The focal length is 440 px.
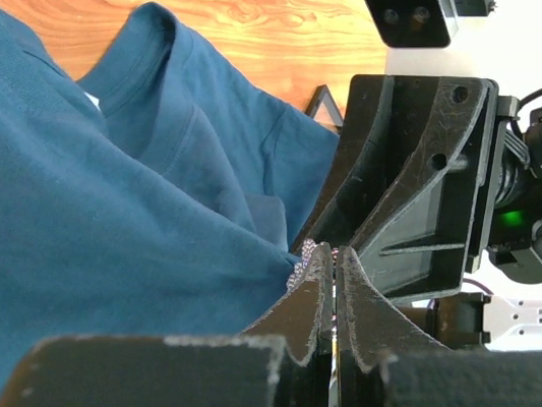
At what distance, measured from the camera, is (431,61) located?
22.3cm

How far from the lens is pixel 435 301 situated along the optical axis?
0.557 m

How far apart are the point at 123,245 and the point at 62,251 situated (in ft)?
0.079

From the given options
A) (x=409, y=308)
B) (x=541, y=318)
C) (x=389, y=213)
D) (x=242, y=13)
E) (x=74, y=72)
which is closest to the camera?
(x=389, y=213)

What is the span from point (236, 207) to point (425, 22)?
0.150 metres

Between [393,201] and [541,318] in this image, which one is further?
[541,318]

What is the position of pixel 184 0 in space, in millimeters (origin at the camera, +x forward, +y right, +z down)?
(343, -63, -153)

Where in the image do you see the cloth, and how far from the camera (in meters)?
(53,209), 0.196 meters

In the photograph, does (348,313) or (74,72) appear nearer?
(348,313)

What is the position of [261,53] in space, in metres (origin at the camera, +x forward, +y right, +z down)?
(0.417, -0.007, -0.141)

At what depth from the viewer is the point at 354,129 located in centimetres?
21.1

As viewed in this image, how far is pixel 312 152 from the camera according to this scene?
1.185ft

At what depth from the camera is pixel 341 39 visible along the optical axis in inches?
22.01

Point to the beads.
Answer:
(304, 259)

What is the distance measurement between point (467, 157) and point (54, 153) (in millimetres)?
179

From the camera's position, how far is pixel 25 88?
0.202 metres

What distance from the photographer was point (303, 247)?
0.182 meters

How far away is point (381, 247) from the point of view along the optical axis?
0.173 m

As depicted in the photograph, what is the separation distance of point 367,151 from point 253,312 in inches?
4.30
